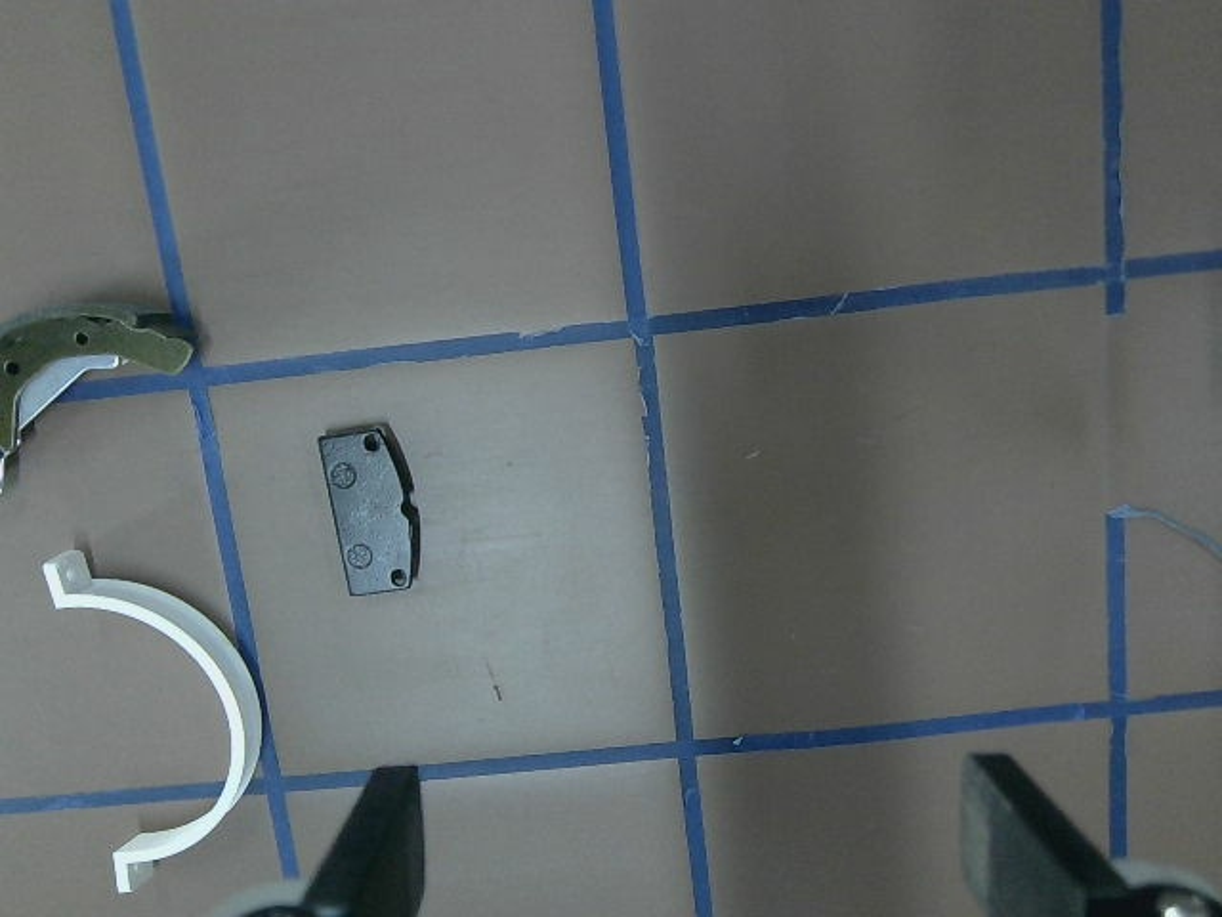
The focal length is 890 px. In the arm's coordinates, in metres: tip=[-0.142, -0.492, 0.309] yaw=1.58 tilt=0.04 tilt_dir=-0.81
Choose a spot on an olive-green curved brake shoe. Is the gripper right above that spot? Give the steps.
Olive-green curved brake shoe: pixel (48, 348)
Where the gripper would land: (660, 486)
Gap right in the picture ~ -0.312 m
Gap up in the picture ~ 0.081 m
Picture right, in the arm's axes = (cos(yaw), sin(yaw)) = (cos(1.58), sin(1.58)) = (-0.009, 1.000)
Picture up, in the arm's axes = (-sin(yaw), cos(yaw)) = (-1.000, -0.009)
Move = gap right * picture right + gap up * picture up = -0.312 * (-0.009, 1.000) + 0.081 * (-1.000, -0.009) = (-0.078, -0.313) m
New position = tip + move = (-0.142, -0.492) + (-0.078, -0.313) = (-0.220, -0.805) m
Distance to move = sqrt((-0.078)**2 + (-0.313)**2) = 0.323 m
Lined up (within 0.02 m)? 0.323 >= 0.02, so no
